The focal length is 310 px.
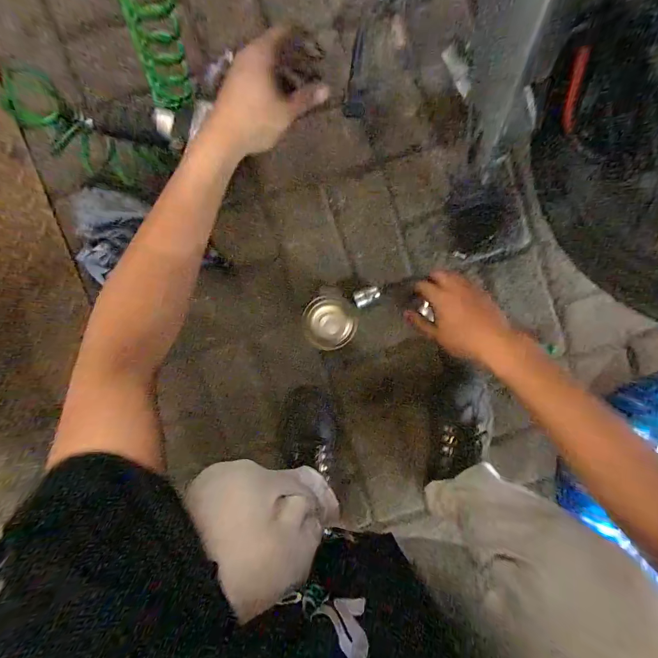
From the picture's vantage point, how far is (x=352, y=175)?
525 mm

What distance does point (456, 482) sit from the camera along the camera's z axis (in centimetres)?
43.2

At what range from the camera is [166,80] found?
44.1 cm

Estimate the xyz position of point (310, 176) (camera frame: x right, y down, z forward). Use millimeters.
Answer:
(-31, -262, 519)

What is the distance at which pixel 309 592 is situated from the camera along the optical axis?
0.660 ft

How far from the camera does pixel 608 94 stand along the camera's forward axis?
12.03 inches

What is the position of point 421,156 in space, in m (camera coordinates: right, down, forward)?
(0.158, -0.296, 0.518)

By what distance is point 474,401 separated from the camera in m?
0.501

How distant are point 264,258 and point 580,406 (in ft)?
1.553

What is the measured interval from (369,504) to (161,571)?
0.365 meters

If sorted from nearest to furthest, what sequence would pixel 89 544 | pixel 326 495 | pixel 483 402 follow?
pixel 89 544
pixel 326 495
pixel 483 402

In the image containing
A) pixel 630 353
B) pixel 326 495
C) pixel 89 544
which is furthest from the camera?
pixel 630 353

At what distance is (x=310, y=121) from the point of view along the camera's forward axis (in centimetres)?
49.6

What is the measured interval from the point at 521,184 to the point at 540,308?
22.1cm

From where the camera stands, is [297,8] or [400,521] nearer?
[297,8]

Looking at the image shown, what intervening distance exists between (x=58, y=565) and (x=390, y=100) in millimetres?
755

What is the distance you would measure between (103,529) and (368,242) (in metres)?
0.536

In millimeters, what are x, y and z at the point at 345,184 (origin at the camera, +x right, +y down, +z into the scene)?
(29, -252, 527)

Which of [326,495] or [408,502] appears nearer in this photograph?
[326,495]

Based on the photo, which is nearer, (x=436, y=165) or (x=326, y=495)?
(x=326, y=495)

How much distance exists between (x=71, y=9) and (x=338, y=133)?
486mm

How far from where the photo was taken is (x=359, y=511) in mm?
599

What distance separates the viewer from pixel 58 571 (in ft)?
1.044
